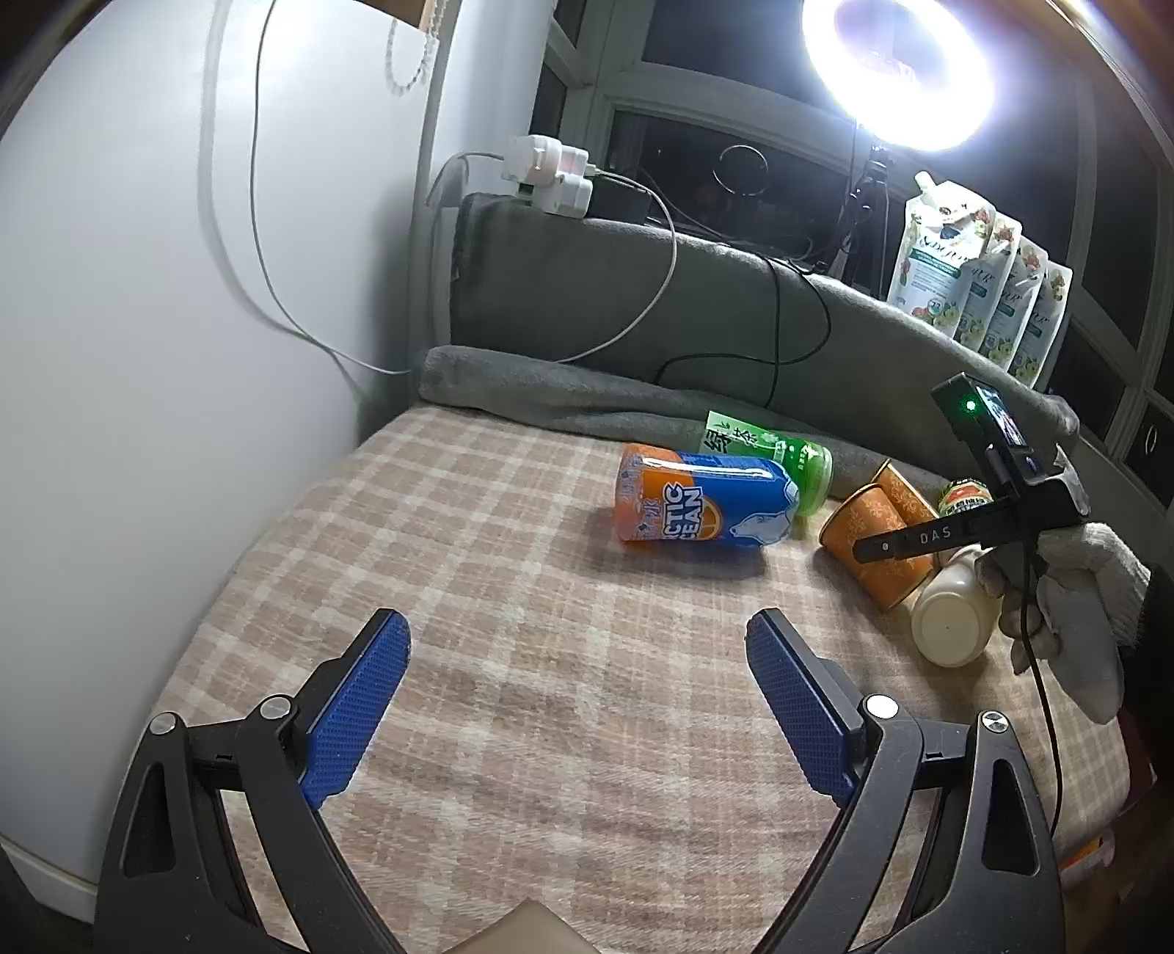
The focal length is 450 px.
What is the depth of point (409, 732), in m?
0.171
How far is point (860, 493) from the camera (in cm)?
30.1
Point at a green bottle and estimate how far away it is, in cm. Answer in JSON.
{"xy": [805, 461], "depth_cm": 33.3}
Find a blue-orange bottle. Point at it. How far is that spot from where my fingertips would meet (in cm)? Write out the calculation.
Where the fingertips would meet: at (578, 606), depth ≈ 13.1 cm
Blue-orange bottle: at (670, 494), depth ≈ 27.3 cm
Ahead = object depth - fingertip depth = 27.3 - 13.1 = 14.2 cm
Right of the fingertips ≈ 5.6 cm
Down from the fingertips ≈ -3.1 cm
Straight-line distance = √(ahead² + right² + down²) = √(14.2² + 5.6² + (-3.1)²) = 15.6 cm
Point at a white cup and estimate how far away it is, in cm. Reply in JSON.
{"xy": [955, 617], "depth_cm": 22.1}
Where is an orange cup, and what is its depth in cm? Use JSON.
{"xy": [866, 514], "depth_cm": 29.3}
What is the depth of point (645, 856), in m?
0.141
